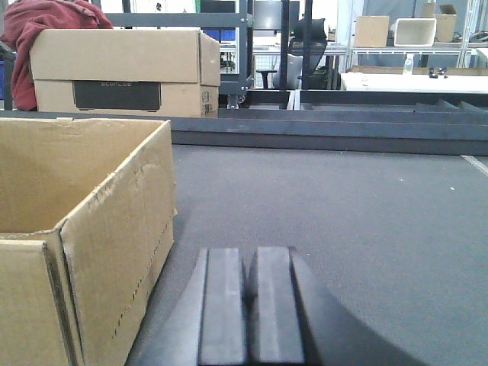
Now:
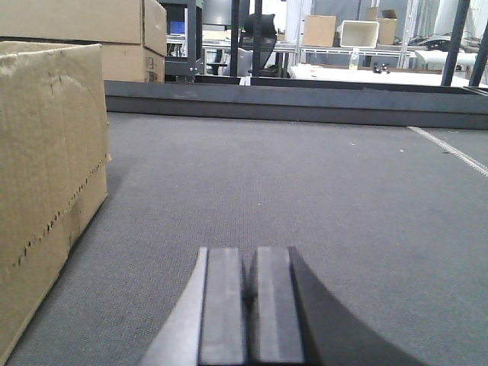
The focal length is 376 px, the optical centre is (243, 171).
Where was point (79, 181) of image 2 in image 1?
[154, 245]
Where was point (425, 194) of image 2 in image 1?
[472, 244]
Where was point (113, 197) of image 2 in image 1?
[178, 244]
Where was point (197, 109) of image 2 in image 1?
[249, 140]
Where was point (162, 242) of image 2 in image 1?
hidden
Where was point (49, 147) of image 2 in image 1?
[135, 231]
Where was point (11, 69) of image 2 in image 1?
[112, 188]
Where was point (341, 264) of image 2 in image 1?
[384, 326]
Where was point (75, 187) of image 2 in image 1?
[152, 252]
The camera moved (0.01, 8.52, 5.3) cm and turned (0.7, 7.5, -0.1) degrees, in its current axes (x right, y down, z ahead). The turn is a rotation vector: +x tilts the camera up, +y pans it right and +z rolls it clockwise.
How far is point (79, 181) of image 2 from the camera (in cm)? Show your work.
In image 1: (154, 245)
Lens distortion: small
With the camera's turn undone = (154, 245) rotated by (-0.7, -7.5, 0.1) degrees = (100, 253)
Parallax in y = 253 − 181 = 72 px
Pixels from centre = 253 − 171 = 82 px
Depth = (focal length × move down − pixels from centre × move ahead) / parallax = (376 × 8.52 − 82 × 5.3) / 72 = (3203.52 − 434.6) / 72 = 2768.92 / 72 = 38.5 cm
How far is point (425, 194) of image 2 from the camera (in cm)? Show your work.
In image 1: (472, 244)
Lens distortion: small
With the camera's turn undone = (472, 244) rotated by (-0.7, -7.5, 0.1) degrees = (409, 244)
Parallax in y = 244 − 194 = 50 px
Pixels from centre = 244 − 171 = 73 px
Depth = (focal length × move down − pixels from centre × move ahead) / parallax = (376 × 8.52 − 73 × 5.3) / 50 = (3203.52 − 386.9) / 50 = 2816.62 / 50 = 56.3 cm
